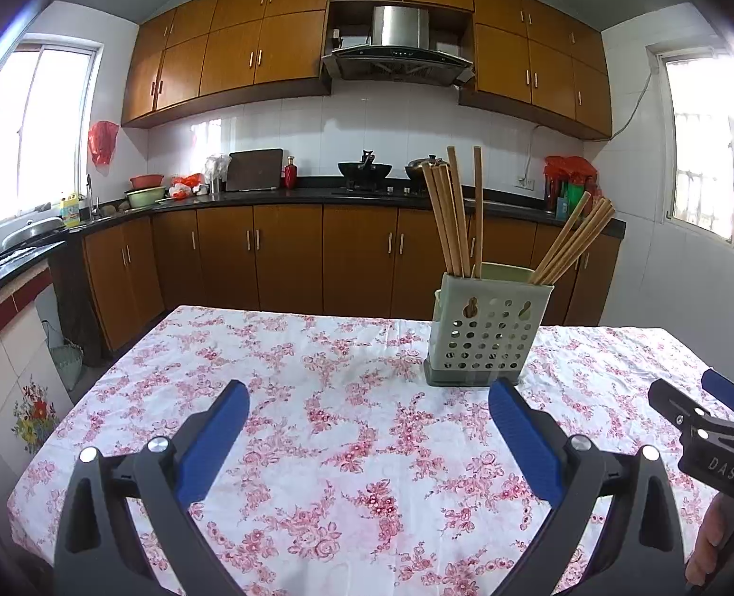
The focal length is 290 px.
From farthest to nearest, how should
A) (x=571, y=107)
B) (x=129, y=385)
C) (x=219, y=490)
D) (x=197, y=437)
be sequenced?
(x=571, y=107)
(x=129, y=385)
(x=219, y=490)
(x=197, y=437)

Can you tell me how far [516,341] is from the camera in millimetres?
317

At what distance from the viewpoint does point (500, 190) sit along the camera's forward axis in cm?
186.6

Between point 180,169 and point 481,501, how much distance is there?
8.566 ft

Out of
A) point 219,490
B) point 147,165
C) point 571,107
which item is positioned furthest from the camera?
point 147,165

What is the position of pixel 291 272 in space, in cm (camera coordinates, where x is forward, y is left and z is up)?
(155.6, 41.3, 14.2)

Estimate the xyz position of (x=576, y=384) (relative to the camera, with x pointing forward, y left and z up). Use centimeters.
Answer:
(33.5, -30.9, -12.6)

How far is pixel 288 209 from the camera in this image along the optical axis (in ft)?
4.673

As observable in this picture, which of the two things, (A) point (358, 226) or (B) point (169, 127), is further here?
(B) point (169, 127)

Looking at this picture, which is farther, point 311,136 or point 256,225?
point 311,136

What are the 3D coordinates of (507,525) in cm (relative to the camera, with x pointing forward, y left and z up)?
(16.5, -11.6, -18.7)

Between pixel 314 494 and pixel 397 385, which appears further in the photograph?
pixel 397 385

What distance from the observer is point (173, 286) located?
5.256ft

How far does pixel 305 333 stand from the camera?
0.443 meters

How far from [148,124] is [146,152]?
28.3cm

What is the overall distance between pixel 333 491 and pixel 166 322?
42.1cm

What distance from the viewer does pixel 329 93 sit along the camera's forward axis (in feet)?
5.352

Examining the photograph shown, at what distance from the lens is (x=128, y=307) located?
1287mm

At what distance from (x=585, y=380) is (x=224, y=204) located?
5.498 feet

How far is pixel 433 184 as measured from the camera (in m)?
0.227

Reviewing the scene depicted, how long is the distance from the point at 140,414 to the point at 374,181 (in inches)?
62.48

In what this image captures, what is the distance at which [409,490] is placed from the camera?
20.9 cm

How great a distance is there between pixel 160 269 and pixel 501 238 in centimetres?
208.9
